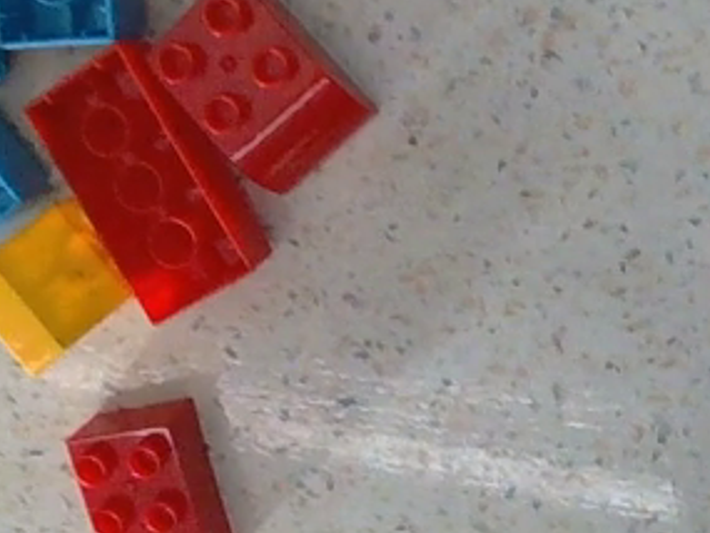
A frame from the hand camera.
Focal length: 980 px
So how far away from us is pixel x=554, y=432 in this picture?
Around 0.256 m.
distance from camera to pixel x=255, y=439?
Somewhere near 0.271 m.
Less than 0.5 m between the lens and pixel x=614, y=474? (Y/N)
Y
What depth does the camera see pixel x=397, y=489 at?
That's 0.267 m.
